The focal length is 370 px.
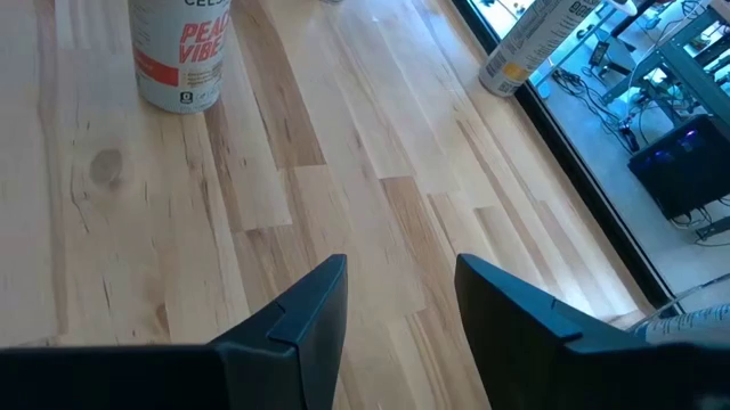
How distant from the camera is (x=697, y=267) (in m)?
2.224

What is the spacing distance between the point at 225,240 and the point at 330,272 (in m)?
0.177

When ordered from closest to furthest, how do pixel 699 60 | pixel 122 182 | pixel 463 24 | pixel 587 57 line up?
pixel 122 182
pixel 463 24
pixel 699 60
pixel 587 57

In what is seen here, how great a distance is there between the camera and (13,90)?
235 millimetres

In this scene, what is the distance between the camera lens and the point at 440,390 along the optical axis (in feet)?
0.832

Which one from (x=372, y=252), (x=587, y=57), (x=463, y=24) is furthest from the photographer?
(x=587, y=57)

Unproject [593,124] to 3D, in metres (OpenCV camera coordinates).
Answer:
(1.573, -0.571, 2.614)

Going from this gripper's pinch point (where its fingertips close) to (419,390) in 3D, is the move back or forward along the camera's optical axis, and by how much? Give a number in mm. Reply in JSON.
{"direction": "forward", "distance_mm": 138}

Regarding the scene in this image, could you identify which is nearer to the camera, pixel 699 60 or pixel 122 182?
pixel 122 182

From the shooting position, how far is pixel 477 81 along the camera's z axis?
0.489 m

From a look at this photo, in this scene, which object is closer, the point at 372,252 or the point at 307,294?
the point at 307,294

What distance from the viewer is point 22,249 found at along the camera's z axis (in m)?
0.196

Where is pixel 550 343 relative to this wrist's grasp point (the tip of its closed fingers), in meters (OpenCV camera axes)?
(0.018, 0.004, -0.049)

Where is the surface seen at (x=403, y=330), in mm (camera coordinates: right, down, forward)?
(22, 90, 265)

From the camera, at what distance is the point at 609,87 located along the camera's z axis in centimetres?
302.1

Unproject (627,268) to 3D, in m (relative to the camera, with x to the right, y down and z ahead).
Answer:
(0.290, 0.072, 0.416)

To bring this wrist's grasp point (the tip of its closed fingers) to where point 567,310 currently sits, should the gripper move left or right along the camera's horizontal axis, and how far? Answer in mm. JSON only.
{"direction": "right", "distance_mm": 27}

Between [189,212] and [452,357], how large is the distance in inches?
8.26

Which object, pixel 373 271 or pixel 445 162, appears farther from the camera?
pixel 445 162

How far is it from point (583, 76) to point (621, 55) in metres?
0.524

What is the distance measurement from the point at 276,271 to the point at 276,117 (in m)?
0.138

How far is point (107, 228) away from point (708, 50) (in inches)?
137.35

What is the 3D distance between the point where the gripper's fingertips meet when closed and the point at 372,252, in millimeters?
180

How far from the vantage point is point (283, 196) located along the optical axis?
0.279m

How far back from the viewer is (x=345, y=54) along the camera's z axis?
400 mm

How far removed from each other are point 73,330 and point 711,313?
40.5 centimetres

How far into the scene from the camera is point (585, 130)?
251.2 centimetres
